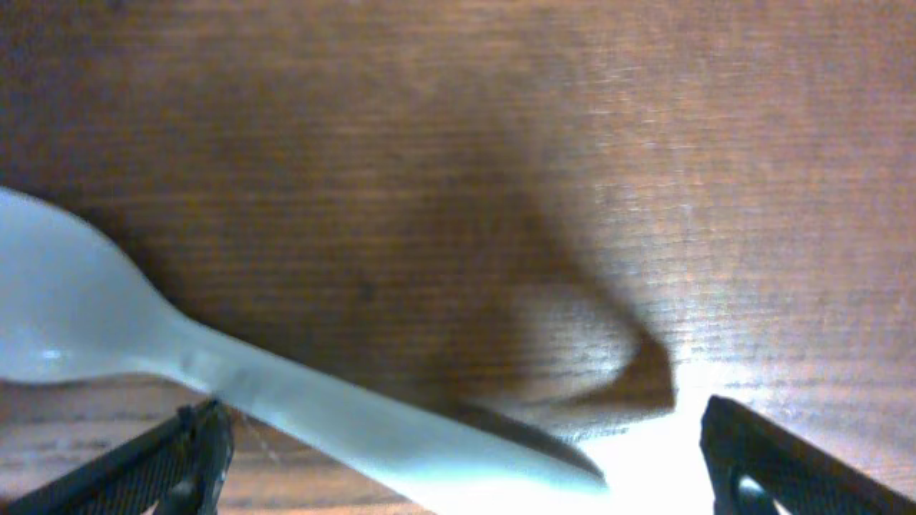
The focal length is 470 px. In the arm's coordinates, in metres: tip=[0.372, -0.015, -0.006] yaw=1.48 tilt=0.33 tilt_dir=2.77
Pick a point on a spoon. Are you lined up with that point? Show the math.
Spoon: pixel (90, 326)
Spot straight below the gripper: (450, 410)
Error right in the image ≈ -0.073 m
Error up in the image ≈ 0.020 m
Image right, in the arm's axes = (cos(yaw), sin(yaw)) = (cos(1.48), sin(1.48)) = (0.091, 0.996)
Image up, in the arm's axes = (-sin(yaw), cos(yaw)) = (-0.996, 0.091)
Move = error right · image right + error up · image up = -0.073 · (0.091, 0.996) + 0.020 · (-0.996, 0.091) = (-0.027, -0.071) m
Goal = tip + move = (0.372, -0.015) + (-0.027, -0.071) = (0.345, -0.086) m
Length of the move = √((-0.027)² + (-0.071)²) = 0.076 m
Lined up (within 0.02 m)? 0.076 ≥ 0.02, so no
